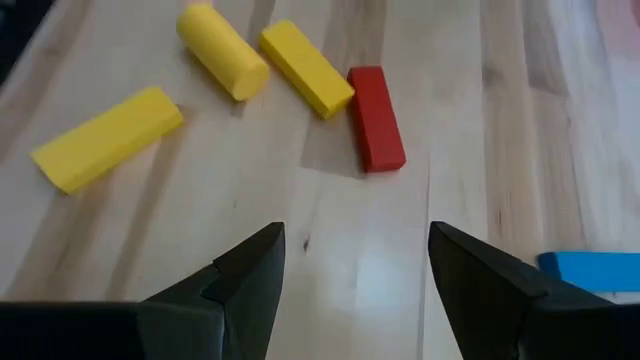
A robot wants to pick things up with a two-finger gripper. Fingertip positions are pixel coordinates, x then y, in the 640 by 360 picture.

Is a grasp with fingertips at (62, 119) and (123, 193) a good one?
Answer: Yes

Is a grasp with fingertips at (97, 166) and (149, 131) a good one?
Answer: No

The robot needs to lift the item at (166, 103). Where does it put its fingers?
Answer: [[94, 112], [141, 168]]

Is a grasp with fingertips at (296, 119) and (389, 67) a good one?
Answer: Yes

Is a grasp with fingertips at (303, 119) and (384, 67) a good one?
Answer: Yes

